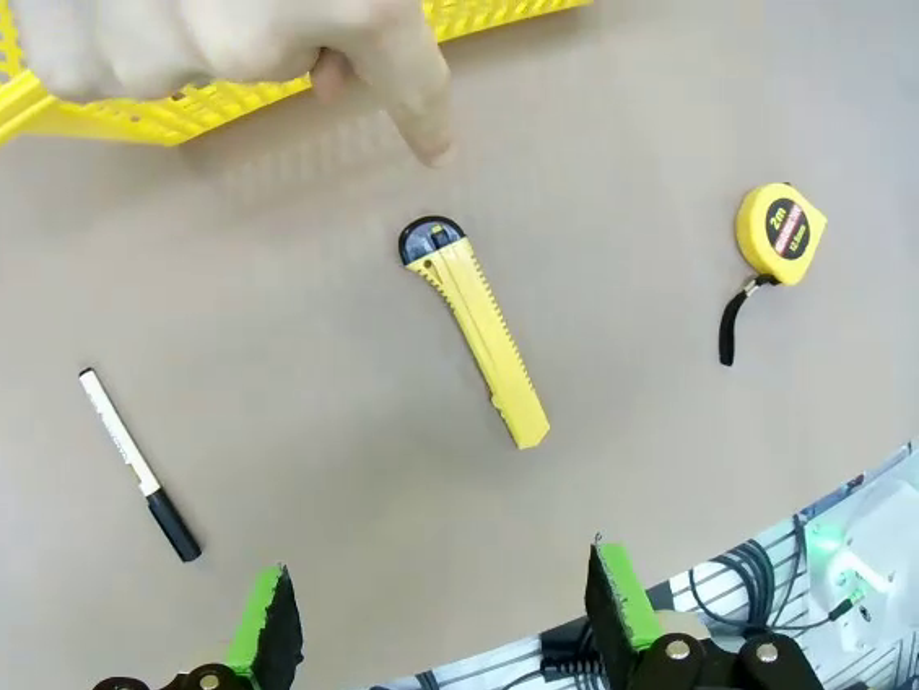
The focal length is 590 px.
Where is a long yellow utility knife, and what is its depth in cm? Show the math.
Pixel: (436, 251)
Endpoints: (416, 220), (547, 430)
Span in the image = sqrt((547 - 416)^2 + (430 - 220)^2) = 248 px
Physical span: about 14.1 cm
Distance = focal length * physical span / span in the image = 590 * 14.1 / 248 = 33.5 cm
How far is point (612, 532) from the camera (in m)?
0.357
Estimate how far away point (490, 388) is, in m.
0.333
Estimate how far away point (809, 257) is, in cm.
30.3
